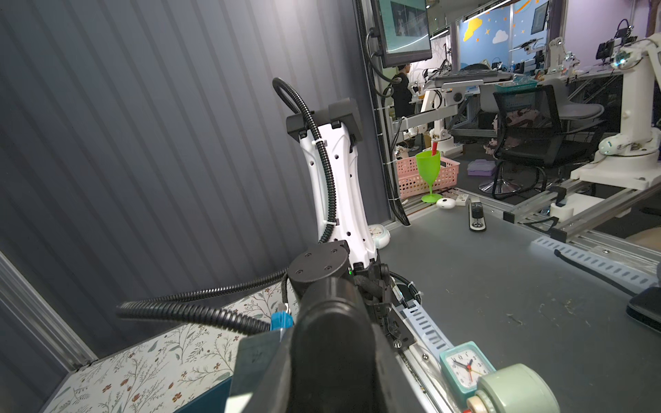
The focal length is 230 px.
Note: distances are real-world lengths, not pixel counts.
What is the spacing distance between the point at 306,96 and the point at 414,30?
1.048ft

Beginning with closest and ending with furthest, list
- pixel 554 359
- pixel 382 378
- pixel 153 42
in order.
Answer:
pixel 382 378 < pixel 554 359 < pixel 153 42

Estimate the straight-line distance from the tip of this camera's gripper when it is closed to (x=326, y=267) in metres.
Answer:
0.114

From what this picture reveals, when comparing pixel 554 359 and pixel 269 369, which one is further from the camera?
pixel 554 359

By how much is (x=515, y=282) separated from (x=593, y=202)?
0.392m

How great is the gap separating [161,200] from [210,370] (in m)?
0.405

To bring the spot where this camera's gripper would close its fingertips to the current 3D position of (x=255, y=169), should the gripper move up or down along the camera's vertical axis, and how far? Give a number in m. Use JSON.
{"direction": "up", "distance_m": 0.148}

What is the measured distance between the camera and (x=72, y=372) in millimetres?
605

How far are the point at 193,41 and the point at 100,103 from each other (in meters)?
0.245

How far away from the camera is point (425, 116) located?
719 mm

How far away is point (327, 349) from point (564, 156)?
2329 millimetres

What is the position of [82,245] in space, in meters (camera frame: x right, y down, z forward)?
(-0.627, 0.092, 0.585)

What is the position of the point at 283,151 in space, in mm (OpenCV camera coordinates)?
(-135, -147, 660)

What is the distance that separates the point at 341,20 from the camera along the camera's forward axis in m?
0.610

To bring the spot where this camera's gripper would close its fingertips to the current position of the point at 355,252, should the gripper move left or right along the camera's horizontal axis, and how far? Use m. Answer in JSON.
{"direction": "right", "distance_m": 0.031}

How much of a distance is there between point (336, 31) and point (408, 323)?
0.684m

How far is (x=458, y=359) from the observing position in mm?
359

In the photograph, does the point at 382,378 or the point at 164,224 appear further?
the point at 164,224

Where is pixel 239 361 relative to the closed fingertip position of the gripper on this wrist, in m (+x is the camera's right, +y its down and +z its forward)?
(-0.045, 0.021, 0.021)

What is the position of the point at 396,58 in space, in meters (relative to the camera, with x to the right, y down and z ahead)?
(0.156, -0.332, 0.557)

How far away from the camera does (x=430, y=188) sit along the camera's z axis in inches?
35.52

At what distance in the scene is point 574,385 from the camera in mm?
318

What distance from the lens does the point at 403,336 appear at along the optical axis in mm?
436

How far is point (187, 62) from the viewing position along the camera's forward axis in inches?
21.30

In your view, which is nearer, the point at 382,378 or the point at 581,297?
the point at 382,378

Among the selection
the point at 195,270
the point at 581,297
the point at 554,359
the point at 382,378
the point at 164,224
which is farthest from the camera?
the point at 195,270

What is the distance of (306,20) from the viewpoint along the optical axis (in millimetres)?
587
